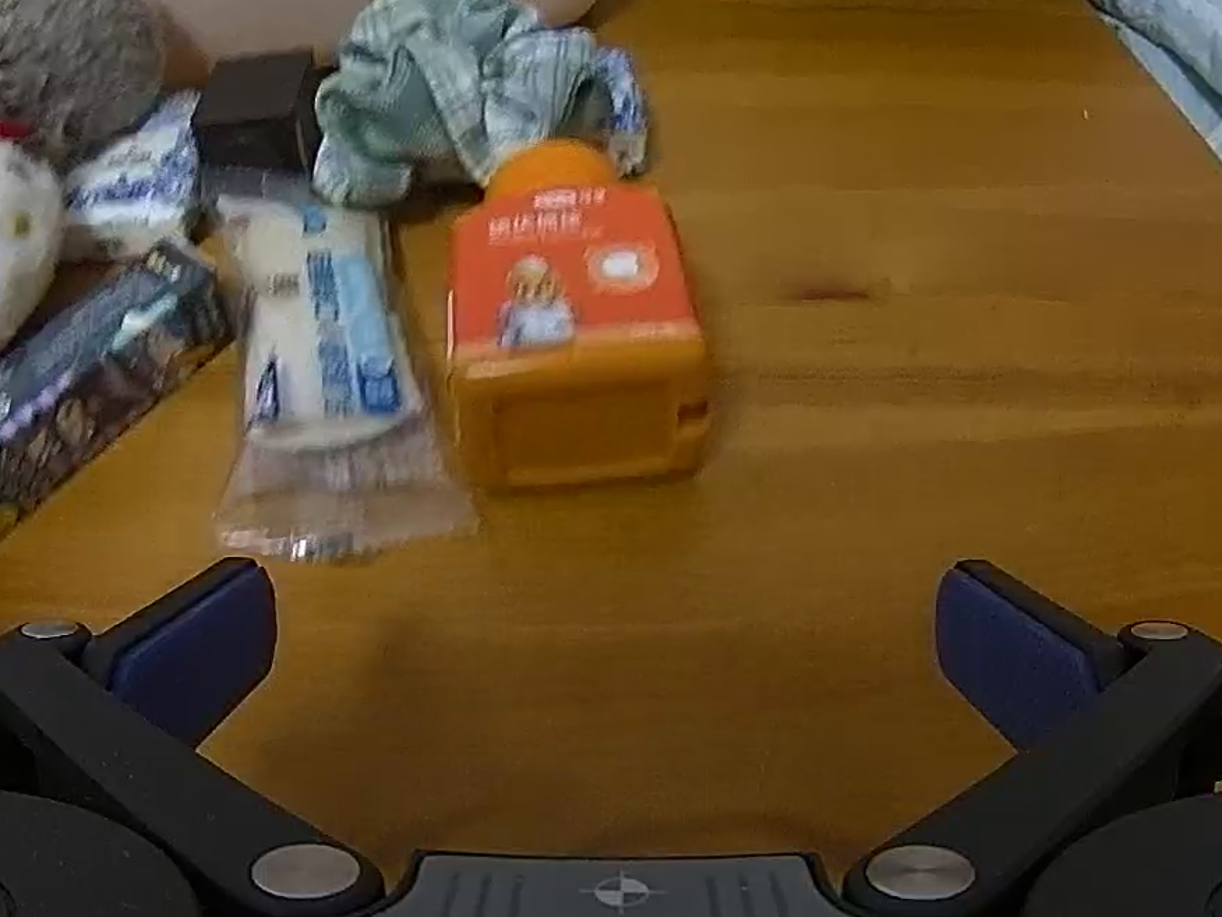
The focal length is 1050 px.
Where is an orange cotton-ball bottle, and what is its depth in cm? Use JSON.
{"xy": [572, 335], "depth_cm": 20.1}
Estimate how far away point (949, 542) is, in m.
0.208
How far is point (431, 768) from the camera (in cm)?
17.3
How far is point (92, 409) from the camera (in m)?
0.220
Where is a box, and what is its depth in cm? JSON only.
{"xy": [131, 341], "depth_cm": 22.5}
